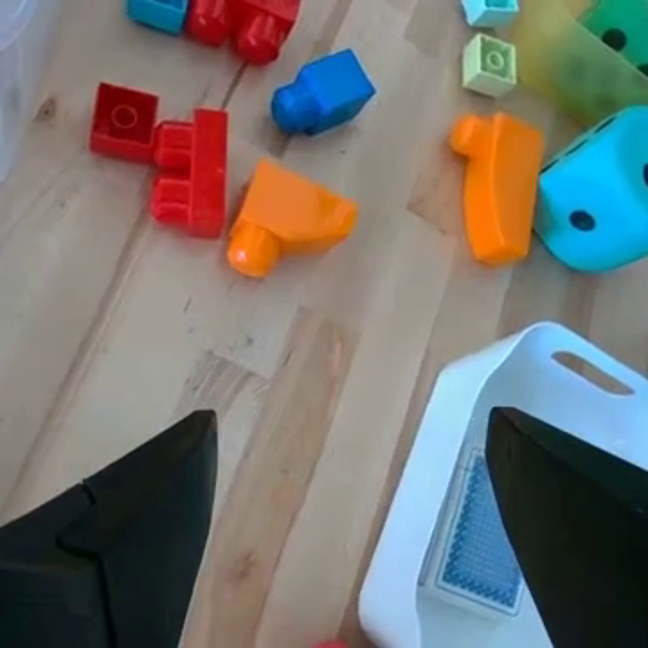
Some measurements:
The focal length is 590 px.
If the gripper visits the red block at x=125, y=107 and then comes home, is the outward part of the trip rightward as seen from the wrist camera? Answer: No.
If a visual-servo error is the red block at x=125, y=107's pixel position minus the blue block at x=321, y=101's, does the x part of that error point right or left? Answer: Left.
